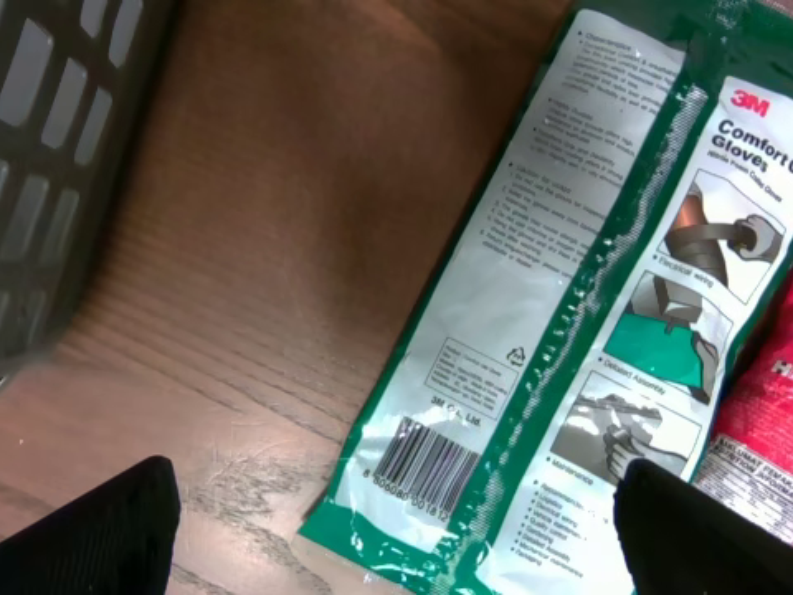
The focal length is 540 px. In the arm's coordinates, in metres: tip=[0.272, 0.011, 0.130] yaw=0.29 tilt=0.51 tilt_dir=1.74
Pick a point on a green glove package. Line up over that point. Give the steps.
Green glove package: at (696, 113)
Spot straight below the gripper: (365, 397)
Offset right in the image ~ 0.135 m
Offset up in the image ~ 0.120 m
Image right, in the arm's axes = (cos(yaw), sin(yaw)) = (cos(0.29), sin(0.29)) = (0.958, 0.286)
Image up, in the arm's axes = (-sin(yaw), cos(yaw)) = (-0.286, 0.958)
Move = offset right * image right + offset up * image up = 0.135 * (0.958, 0.286) + 0.120 * (-0.286, 0.958) = (0.095, 0.154) m
Target = tip + move = (0.272, 0.011) + (0.095, 0.154) = (0.367, 0.165) m
Distance to move = sqrt(0.095**2 + 0.154**2) = 0.181 m
Already lined up (within 0.02 m)? 0.181 >= 0.02, so no
